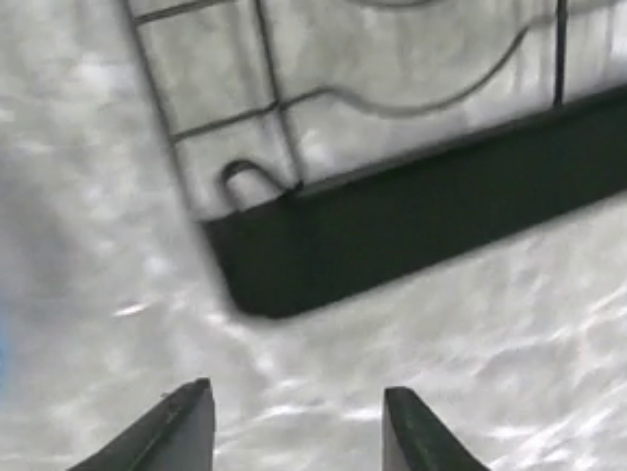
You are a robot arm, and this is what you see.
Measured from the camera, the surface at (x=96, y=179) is 26.6 cm away.
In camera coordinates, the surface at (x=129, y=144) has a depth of 26.3 cm.
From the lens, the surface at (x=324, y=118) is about 28.1 cm away.
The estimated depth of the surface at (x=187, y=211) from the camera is 28.4 cm.
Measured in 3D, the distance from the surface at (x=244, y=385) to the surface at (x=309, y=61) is 13.8 cm.
